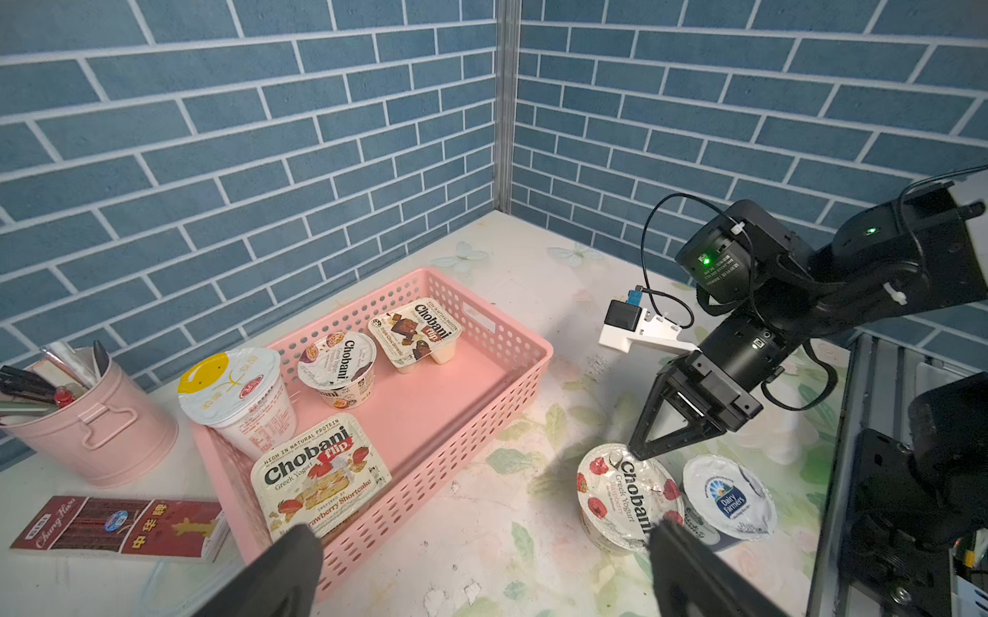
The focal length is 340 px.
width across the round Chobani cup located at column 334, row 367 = 0.094 m.
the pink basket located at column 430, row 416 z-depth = 0.435 m.
